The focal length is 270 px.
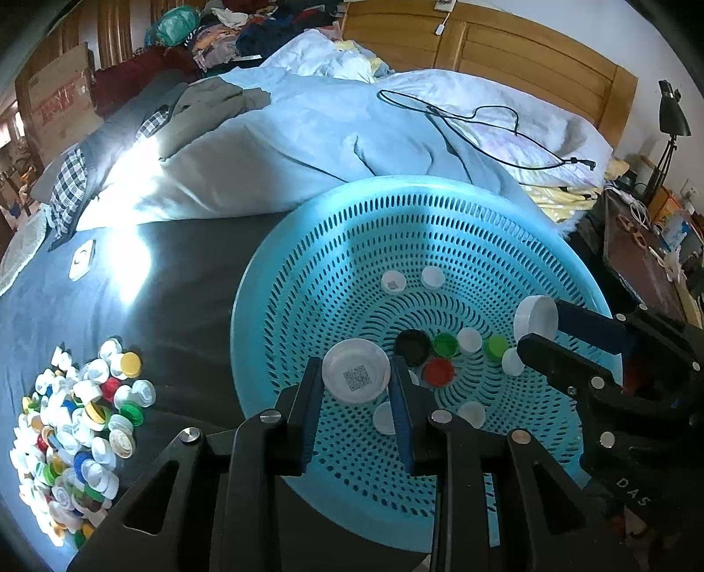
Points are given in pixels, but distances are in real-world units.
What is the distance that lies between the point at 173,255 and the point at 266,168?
8.62 inches

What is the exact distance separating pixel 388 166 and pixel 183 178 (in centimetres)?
38.5

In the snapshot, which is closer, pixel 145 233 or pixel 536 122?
pixel 145 233

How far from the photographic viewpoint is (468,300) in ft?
1.083

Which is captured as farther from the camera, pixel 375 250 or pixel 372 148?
pixel 372 148

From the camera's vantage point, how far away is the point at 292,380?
212 millimetres

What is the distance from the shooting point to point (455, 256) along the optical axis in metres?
0.341

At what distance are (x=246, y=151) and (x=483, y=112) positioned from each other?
0.606 meters

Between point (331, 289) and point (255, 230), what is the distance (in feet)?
0.626

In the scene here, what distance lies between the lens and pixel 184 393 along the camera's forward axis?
236mm

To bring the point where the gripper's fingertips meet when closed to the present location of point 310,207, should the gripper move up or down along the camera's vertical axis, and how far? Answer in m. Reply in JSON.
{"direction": "up", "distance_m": 0.122}

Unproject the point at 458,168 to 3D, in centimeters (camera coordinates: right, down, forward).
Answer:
(17.1, -21.1, 38.0)

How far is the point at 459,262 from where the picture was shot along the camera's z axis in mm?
343

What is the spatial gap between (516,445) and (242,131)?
2.038 feet

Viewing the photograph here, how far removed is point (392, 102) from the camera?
1.452 ft

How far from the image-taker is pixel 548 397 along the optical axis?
0.738 feet

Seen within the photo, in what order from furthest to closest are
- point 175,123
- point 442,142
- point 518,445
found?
point 175,123
point 442,142
point 518,445

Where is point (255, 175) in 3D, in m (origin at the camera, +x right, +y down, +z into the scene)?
(-0.171, -0.214, 0.419)

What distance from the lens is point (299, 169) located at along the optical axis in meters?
0.415

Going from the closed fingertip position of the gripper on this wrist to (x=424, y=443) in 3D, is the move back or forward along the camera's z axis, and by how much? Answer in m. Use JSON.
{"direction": "back", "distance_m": 0.059}

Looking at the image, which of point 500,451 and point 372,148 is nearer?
point 500,451

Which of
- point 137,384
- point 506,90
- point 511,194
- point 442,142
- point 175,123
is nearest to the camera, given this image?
point 137,384

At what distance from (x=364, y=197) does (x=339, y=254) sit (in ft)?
0.228

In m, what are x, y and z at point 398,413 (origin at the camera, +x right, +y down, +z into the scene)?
(0.016, 0.042, 0.090)

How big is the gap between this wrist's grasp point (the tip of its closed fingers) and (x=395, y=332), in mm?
175

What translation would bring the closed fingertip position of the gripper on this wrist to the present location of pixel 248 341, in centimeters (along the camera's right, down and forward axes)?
(-7.1, -0.5, 4.3)

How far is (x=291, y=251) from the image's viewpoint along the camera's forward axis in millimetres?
235
